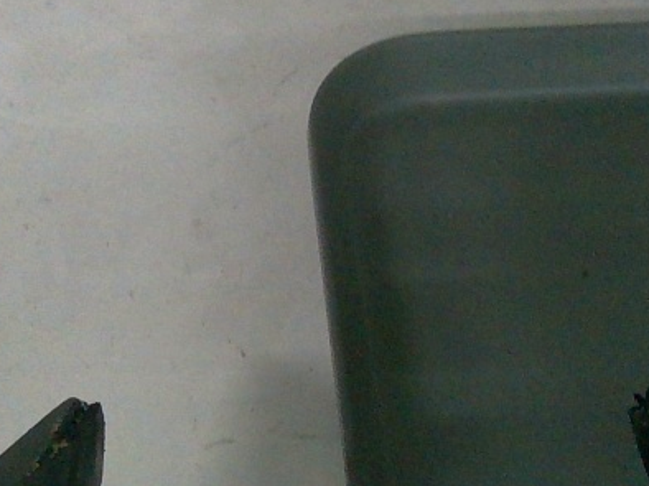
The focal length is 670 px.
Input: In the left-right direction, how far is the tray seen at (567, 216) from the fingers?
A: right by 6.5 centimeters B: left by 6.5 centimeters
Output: A
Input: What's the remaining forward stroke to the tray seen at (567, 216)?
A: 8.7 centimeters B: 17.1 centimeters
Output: A
